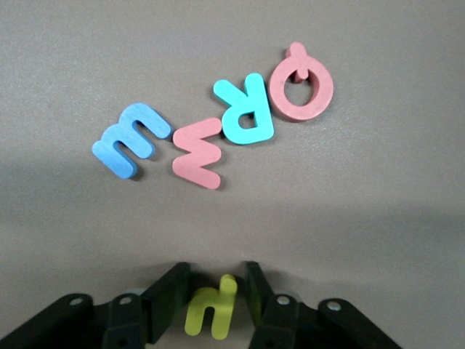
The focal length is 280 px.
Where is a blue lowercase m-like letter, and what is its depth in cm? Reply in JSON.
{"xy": [125, 132], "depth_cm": 13.9}
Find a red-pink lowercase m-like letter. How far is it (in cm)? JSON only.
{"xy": [187, 137], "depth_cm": 14.0}
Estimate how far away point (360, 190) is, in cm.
15.5
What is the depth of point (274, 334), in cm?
8.8
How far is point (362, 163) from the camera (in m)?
0.15
